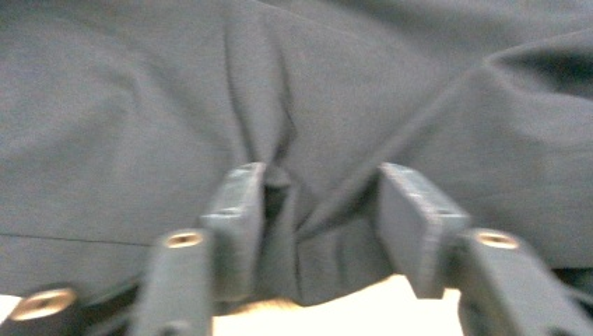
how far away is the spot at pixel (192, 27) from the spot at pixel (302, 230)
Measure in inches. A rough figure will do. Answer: 5 inches
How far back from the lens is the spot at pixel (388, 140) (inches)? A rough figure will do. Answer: 5 inches
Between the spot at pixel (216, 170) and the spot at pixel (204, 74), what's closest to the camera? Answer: the spot at pixel (216, 170)
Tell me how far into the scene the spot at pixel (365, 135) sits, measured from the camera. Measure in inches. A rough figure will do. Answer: 5 inches
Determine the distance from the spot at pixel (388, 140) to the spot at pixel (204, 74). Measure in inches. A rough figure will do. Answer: 4 inches
